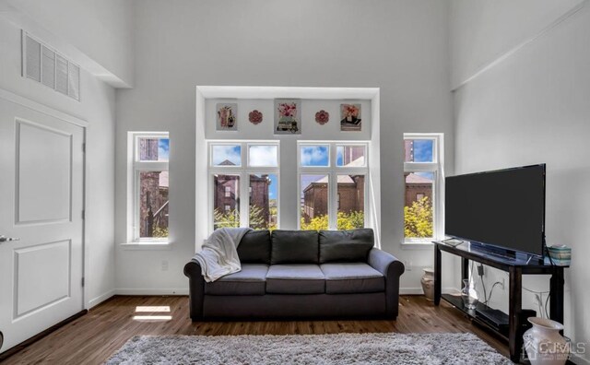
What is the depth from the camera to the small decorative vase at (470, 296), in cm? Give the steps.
Edge pixels: (469, 279), (469, 309)
Real size across the view ~ 34.5 cm
Apparent size = 309 - 279 = 30 px
Focal length ~ 300 px
Distance from the camera = focal length * real size / apparent size = 300 * 34.5 / 30 = 345.0 cm
